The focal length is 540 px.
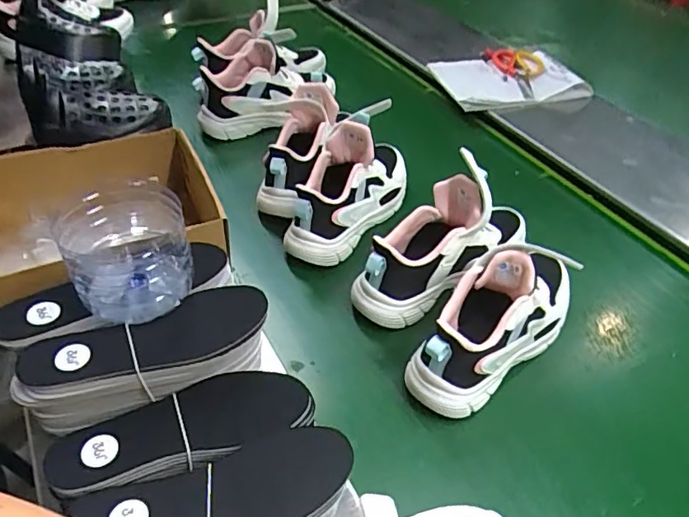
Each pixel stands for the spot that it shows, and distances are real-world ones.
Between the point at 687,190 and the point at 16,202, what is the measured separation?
3.289ft

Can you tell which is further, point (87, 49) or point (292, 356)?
point (87, 49)

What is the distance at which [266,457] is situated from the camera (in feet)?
1.435

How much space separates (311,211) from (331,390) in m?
0.222

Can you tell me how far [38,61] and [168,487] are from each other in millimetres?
583

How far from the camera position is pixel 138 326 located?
1.589 feet

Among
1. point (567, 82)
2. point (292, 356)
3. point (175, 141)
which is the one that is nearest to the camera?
point (292, 356)

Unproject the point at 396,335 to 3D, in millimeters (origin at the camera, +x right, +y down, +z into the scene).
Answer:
(62, 92, 642)

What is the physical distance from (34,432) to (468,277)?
44.0 centimetres

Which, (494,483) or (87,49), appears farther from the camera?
(87,49)

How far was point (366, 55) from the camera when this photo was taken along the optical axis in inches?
39.93

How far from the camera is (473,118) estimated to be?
38.92 inches

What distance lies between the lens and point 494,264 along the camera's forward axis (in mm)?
558

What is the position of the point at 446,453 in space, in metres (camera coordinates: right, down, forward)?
(0.100, 0.192, 0.532)

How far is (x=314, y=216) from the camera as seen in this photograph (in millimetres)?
671

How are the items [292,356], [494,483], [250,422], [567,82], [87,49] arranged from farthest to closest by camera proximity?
1. [567,82]
2. [87,49]
3. [292,356]
4. [494,483]
5. [250,422]

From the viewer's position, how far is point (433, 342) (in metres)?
0.499

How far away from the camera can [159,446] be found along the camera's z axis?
441mm

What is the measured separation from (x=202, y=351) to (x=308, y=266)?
0.265m

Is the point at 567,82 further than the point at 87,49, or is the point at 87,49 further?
the point at 567,82

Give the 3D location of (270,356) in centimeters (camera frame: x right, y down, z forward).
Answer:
(-8.0, 10.7, 58.8)

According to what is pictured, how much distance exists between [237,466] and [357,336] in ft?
0.760

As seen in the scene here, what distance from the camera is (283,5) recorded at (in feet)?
3.993
